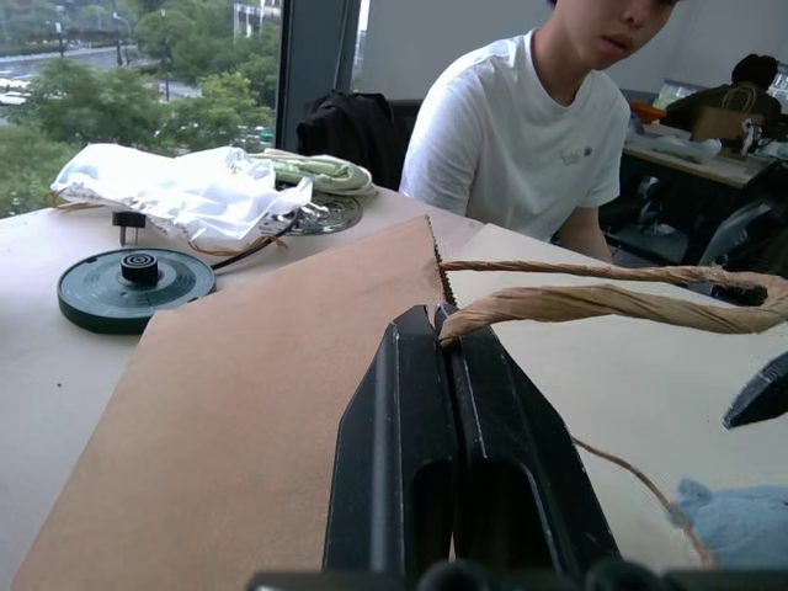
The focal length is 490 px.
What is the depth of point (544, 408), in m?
0.066
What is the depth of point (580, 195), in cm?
91.5
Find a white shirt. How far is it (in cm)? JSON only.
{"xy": [530, 123], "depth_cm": 83.3}
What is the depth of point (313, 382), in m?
0.131
